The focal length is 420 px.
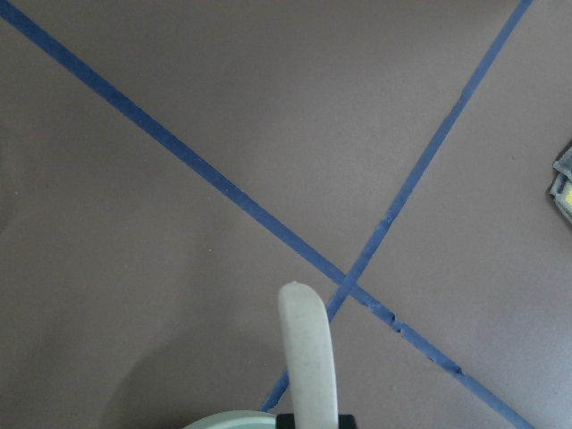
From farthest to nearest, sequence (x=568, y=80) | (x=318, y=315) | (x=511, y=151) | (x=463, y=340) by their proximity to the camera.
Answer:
(x=568, y=80) > (x=511, y=151) > (x=463, y=340) > (x=318, y=315)

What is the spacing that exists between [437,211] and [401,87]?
0.343 ft

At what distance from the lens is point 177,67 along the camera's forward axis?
273 millimetres

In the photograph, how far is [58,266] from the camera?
24.5cm

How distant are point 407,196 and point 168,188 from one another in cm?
18.4

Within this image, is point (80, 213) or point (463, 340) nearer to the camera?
point (80, 213)

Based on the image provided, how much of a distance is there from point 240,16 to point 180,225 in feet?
0.498

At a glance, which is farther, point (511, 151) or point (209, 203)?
point (511, 151)

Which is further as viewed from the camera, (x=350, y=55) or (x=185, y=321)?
(x=350, y=55)

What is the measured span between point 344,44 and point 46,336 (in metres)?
0.283

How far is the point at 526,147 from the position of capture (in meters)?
0.377

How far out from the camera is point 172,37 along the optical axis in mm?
273

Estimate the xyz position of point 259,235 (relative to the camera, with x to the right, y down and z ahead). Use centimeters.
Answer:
(-1.9, 1.3, 28.8)

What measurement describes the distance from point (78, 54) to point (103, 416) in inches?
8.66

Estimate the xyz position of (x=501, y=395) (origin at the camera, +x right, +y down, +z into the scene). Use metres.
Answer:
(0.185, 0.153, 0.355)

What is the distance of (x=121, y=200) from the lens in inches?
10.16

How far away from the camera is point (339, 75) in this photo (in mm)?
315

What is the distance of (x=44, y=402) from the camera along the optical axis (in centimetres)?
23.9

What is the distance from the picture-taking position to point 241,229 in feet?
0.931

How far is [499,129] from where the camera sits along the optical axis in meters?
0.367

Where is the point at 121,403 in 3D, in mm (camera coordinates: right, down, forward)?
(-101, 114, 253)

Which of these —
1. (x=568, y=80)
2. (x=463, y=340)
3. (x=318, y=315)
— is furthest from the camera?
(x=568, y=80)

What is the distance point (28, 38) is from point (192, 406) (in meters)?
0.246
